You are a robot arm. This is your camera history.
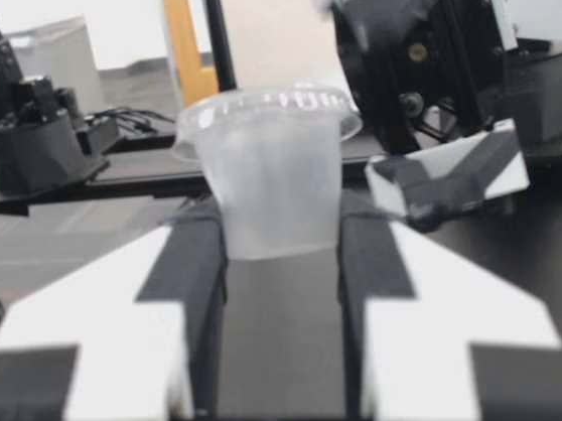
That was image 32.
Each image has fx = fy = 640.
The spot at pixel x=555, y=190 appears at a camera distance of 0.553 meters.
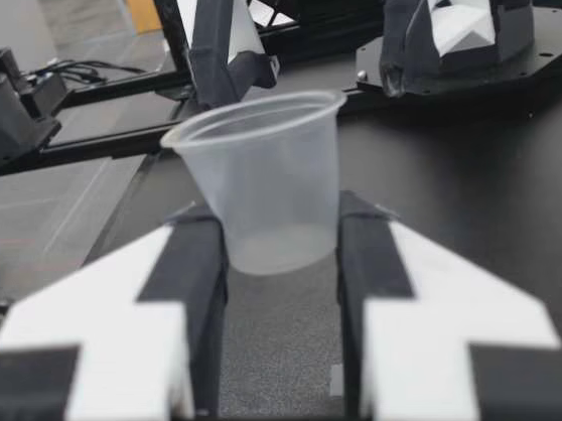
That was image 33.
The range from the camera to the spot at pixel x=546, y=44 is 0.577 meters.
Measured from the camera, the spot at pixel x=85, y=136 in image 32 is 0.793 meters away.
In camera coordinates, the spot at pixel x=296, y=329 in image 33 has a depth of 0.382 meters.
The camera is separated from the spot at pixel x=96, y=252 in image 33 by 0.525 meters.
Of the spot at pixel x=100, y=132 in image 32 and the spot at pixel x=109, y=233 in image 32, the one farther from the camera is the spot at pixel x=109, y=233 in image 32.
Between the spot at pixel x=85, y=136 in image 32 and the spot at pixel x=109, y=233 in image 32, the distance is 2.002 meters.
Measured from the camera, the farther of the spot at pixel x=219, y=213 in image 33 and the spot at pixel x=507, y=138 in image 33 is the spot at pixel x=507, y=138 in image 33.
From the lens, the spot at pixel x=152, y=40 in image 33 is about 3.877 meters away.
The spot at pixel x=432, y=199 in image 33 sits 0.467 meters from the camera.
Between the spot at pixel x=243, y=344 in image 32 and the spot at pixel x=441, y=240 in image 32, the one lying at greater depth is the spot at pixel x=441, y=240 in image 32.
